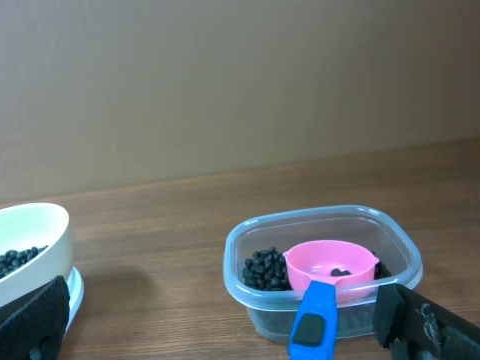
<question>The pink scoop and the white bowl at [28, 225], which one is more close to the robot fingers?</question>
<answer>the pink scoop</answer>
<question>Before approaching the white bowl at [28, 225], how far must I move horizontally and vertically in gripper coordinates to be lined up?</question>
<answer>left: 240 mm, down: 140 mm</answer>
